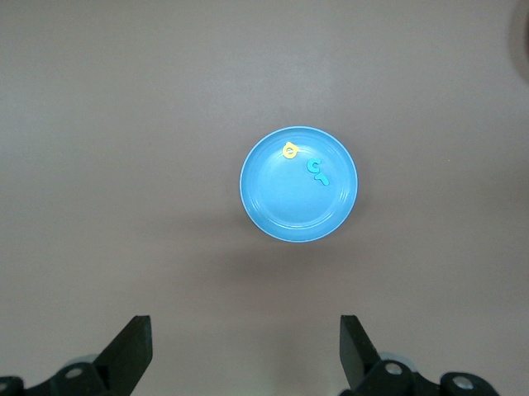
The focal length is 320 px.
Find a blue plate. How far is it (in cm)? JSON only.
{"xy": [298, 173], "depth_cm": 55.4}
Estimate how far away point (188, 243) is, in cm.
59.1
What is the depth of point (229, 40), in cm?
52.5
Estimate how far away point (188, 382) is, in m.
0.646
